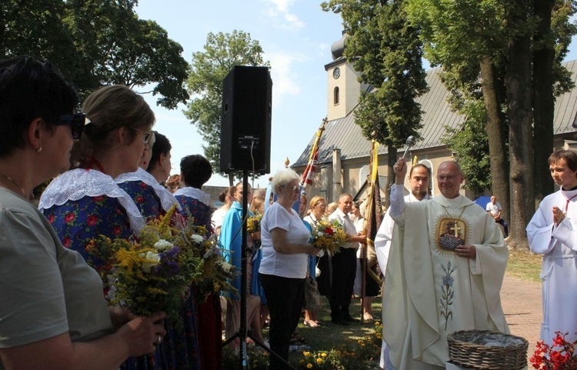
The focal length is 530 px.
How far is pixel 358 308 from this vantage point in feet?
33.7

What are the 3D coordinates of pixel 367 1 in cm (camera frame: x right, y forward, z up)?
(450, 3008, 1046)

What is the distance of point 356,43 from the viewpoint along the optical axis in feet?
99.0

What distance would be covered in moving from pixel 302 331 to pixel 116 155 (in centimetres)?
621

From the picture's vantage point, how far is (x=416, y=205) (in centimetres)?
538

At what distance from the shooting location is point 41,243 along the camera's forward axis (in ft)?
4.00

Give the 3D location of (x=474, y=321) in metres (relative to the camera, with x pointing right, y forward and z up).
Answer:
(1.77, 5.03, -1.31)

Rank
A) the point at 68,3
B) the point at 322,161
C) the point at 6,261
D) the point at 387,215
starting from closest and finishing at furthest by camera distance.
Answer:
the point at 6,261 → the point at 387,215 → the point at 68,3 → the point at 322,161

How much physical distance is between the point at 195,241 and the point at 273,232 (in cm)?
285

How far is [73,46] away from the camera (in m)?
19.7

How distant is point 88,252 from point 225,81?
3.92 meters

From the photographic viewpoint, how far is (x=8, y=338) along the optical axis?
115 centimetres

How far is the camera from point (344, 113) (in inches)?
2196

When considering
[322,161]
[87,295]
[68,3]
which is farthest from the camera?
[322,161]

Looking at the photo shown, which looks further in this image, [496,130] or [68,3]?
[68,3]

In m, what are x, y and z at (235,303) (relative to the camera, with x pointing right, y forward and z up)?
(-0.68, 6.71, -1.51)

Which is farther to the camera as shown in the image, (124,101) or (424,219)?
(424,219)

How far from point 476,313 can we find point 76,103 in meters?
4.53

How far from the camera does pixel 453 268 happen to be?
5.12 metres

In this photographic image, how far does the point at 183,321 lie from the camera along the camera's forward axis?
9.09 ft

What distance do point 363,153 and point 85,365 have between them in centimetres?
4843

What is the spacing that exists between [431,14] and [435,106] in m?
28.3
